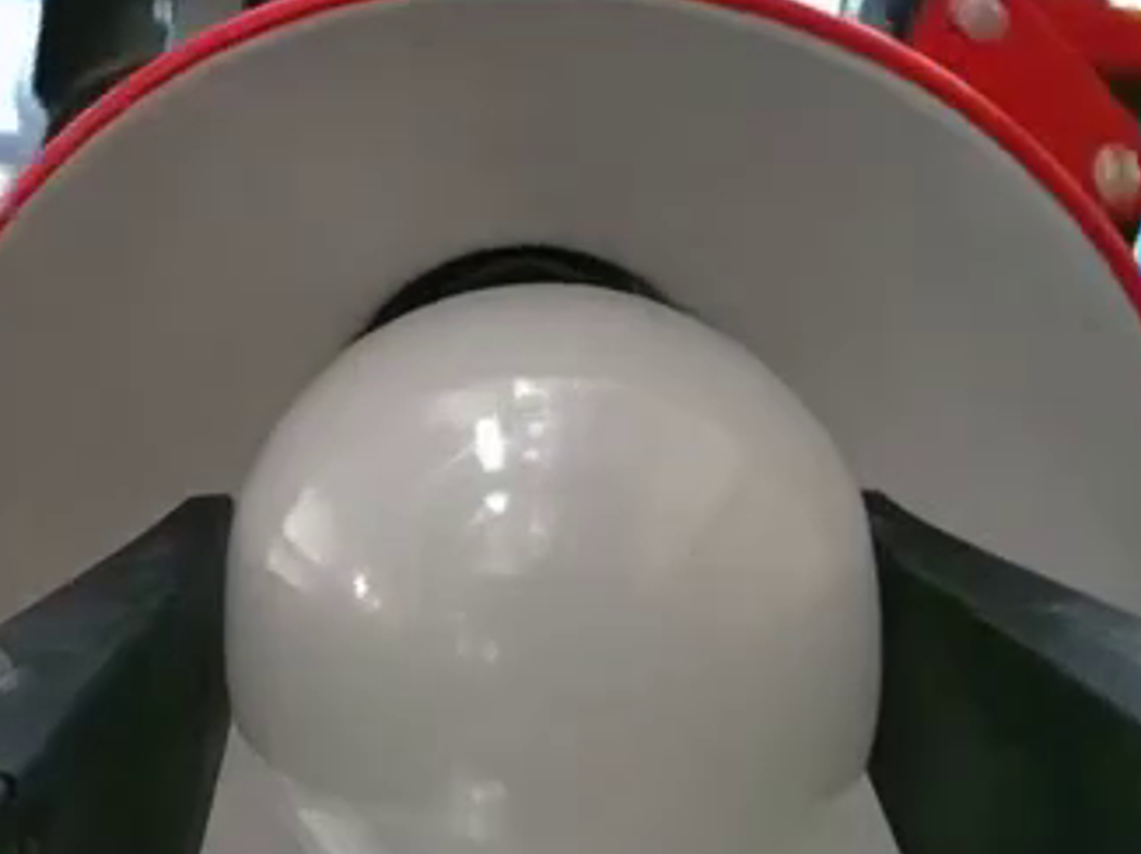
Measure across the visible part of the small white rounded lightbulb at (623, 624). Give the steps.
Real size ≈ 5.2 cm
Endpoints: (229, 624), (876, 624)
Apparent size = 876 - 229 = 647 px
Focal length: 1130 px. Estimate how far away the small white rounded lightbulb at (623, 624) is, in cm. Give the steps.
Distance = focal length * real size / apparent size = 1130 * 5.2 / 647 = 9.1 cm
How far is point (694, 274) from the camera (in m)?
0.123
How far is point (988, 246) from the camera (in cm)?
11.2
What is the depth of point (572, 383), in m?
0.090
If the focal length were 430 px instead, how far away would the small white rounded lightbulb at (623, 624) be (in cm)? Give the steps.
Distance = focal length * real size / apparent size = 430 * 5.2 / 647 = 3.5 cm
